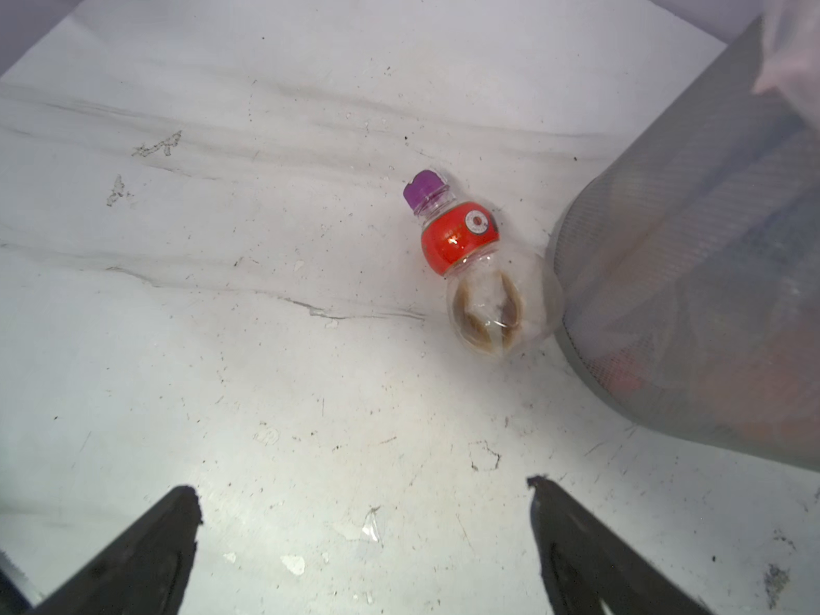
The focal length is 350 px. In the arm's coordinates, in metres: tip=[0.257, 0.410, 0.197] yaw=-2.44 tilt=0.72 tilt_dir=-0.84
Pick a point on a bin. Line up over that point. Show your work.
Bin: at (704, 268)
Going straight down, the gripper lands at: (361, 434)
Gap right in the image ≈ 0.150 m
Gap up in the image ≈ 0.075 m
Image right, in the arm's axes = (cos(yaw), sin(yaw)) = (cos(-2.44), sin(-2.44)) = (-0.764, -0.645)
Image up, in the arm's axes = (-sin(yaw), cos(yaw)) = (0.645, -0.764)
Move = gap right * image right + gap up * image up = 0.150 * (-0.764, -0.645) + 0.075 * (0.645, -0.764) = (-0.066, -0.154) m
Goal = tip + move = (0.257, 0.410) + (-0.066, -0.154) = (0.191, 0.256) m
Length of the move = sqrt((-0.066)^2 + (-0.154)^2) = 0.168 m
Lined up before the move (within 0.02 m)? 0.168 >= 0.02, so no
